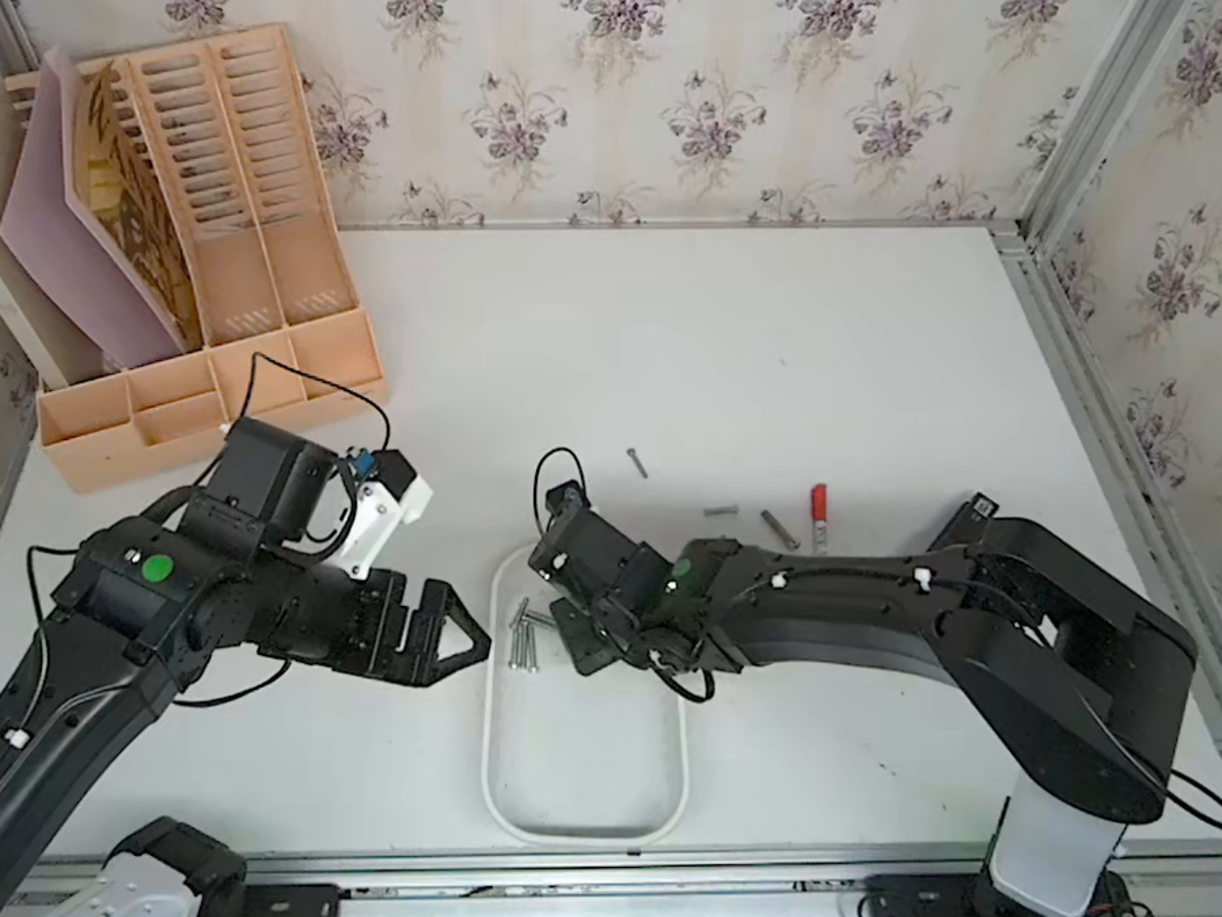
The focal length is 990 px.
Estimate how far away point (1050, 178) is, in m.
1.21
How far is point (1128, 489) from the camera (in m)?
1.03
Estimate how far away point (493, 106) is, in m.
1.16
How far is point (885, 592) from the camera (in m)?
0.54
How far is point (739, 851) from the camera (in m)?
0.80
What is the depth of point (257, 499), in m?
0.56
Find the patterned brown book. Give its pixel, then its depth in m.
(113, 146), 1.024 m
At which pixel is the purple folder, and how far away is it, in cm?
(49, 237), 85.7 cm
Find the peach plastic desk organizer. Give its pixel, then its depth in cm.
(230, 132), 109.3 cm
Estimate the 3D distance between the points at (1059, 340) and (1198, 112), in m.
0.28
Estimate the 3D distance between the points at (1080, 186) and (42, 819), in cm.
121.9
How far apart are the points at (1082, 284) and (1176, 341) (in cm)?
17.1
